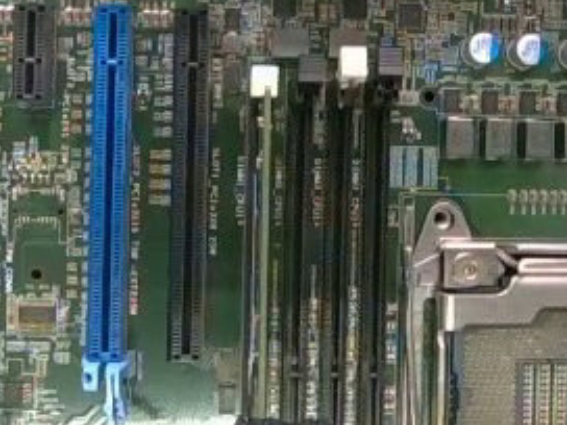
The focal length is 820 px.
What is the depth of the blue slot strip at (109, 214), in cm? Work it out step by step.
Actual size ≈ 9.5 cm
Edge pixels: (104, 378), (116, 6)
Apparent size = √((116 - 104)² + (378 - 6)²) = 372 px
Depth = focal length · actual size / apparent size = 820 · 9.5 / 372 = 20.9 cm
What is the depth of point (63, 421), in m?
0.217
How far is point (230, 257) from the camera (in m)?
0.219
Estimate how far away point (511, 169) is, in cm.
22.1
